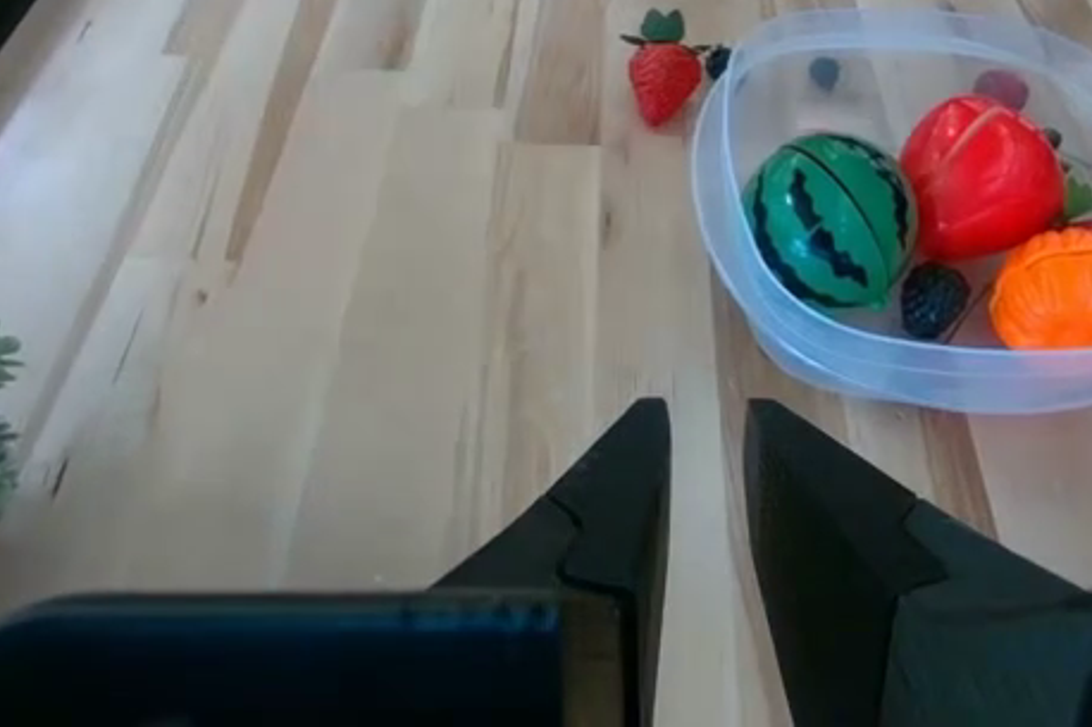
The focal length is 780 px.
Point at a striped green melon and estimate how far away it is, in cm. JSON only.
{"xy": [830, 213], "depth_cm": 23.8}
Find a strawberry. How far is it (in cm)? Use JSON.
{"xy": [661, 67], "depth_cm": 33.0}
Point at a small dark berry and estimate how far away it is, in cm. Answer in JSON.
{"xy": [933, 296], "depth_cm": 26.5}
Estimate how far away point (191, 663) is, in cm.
3.5
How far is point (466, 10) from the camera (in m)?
0.38
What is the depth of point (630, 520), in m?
0.07
